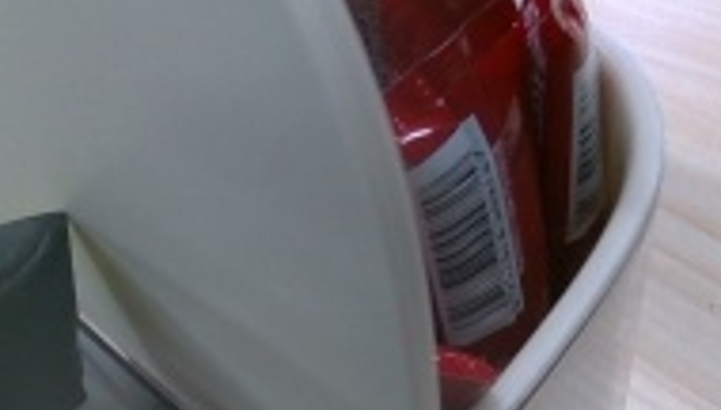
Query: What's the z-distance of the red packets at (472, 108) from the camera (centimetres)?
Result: 9.6 cm
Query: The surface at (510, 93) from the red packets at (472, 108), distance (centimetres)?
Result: 0.7 cm
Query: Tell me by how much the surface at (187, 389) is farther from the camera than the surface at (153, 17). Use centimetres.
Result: 4.8 cm
